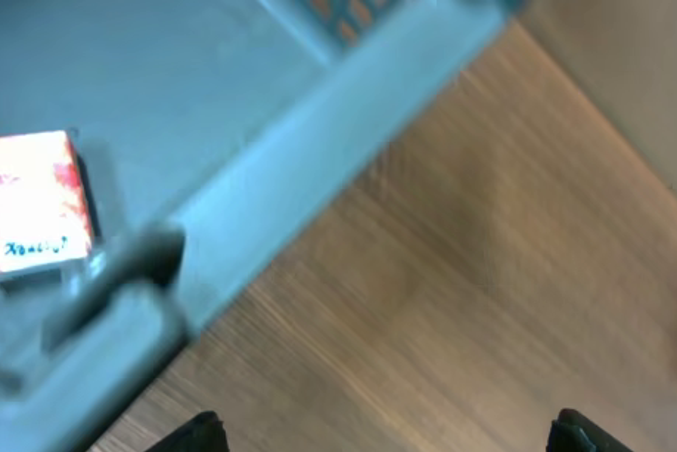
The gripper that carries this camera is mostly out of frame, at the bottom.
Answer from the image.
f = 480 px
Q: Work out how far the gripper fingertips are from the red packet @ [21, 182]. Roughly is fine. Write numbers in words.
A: Twenty-nine centimetres.
